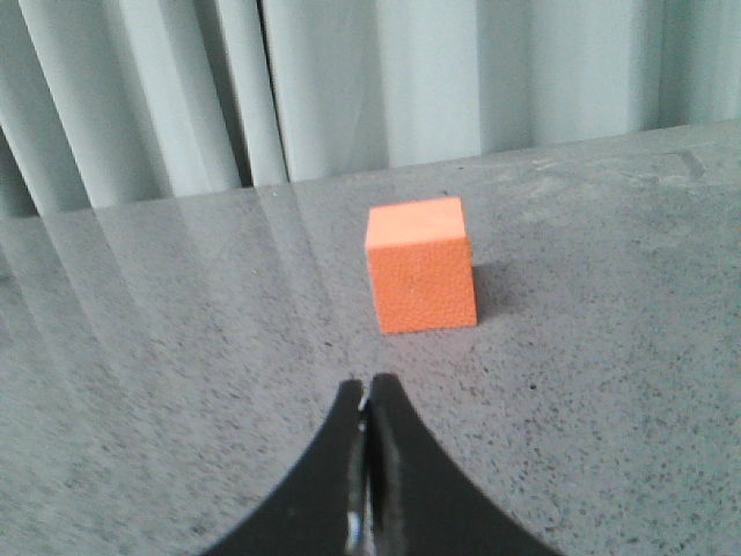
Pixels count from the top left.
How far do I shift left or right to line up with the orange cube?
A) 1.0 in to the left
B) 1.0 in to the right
B
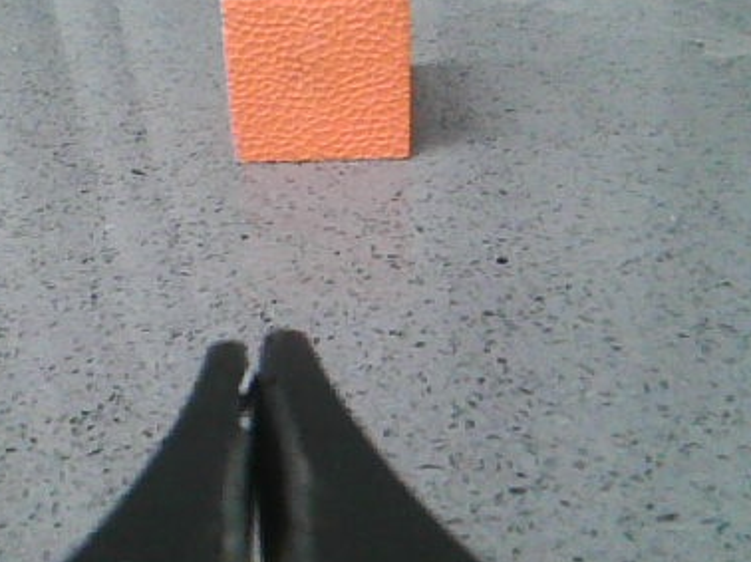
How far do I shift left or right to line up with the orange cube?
0.6 in to the right
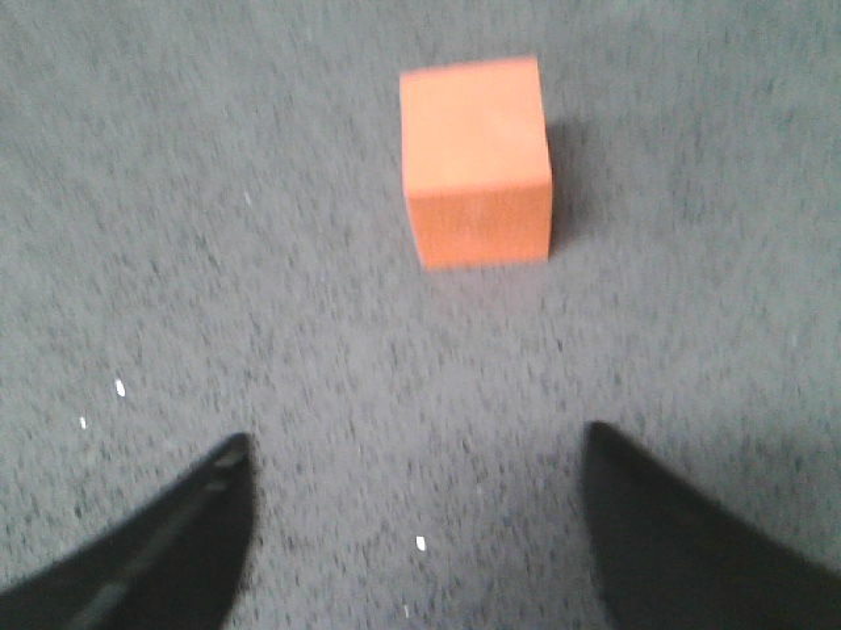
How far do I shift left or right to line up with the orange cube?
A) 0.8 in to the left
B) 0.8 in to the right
B
